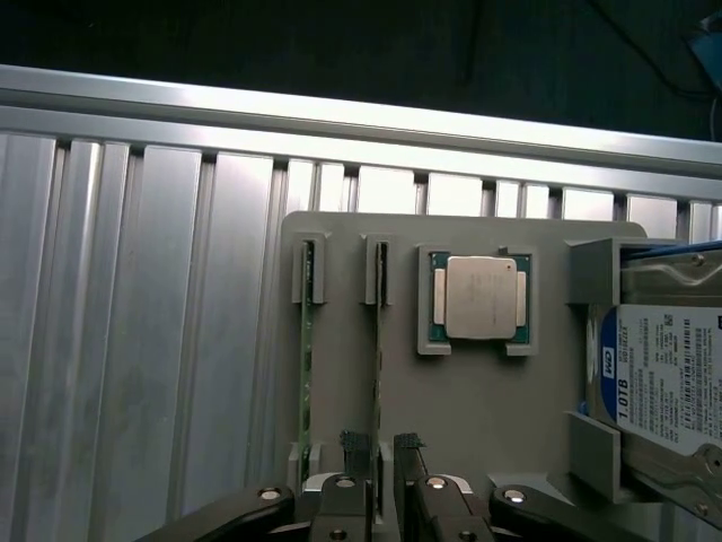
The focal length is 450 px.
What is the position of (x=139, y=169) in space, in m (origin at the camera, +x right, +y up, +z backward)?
(-0.123, 0.059, -0.245)

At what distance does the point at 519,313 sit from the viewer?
0.234 meters

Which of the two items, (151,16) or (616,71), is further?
(616,71)

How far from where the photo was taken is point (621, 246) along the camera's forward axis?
8.38 inches

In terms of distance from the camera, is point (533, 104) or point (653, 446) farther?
point (533, 104)

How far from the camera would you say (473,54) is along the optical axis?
1.153 meters

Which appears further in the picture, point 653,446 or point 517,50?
point 517,50

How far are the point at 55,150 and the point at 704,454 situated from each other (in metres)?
0.334

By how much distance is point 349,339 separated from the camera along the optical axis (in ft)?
0.783

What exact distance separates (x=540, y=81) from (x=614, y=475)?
3.899 ft

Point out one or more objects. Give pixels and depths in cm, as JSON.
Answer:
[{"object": "ribbed aluminium table", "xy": [148, 340], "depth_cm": 23.9}, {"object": "hard drive", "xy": [666, 378], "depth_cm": 18.4}, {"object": "grey holder", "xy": [474, 453], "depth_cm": 24.1}, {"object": "CPU chip", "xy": [482, 296], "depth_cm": 23.1}]

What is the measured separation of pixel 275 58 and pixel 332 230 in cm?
102.6

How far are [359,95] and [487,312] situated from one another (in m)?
1.006

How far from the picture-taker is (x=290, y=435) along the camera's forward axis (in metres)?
0.236

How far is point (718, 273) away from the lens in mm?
161

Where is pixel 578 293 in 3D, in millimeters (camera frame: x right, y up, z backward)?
(119, -9, -240)

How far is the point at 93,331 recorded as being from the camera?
23.8 centimetres

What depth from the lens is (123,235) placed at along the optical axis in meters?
0.241
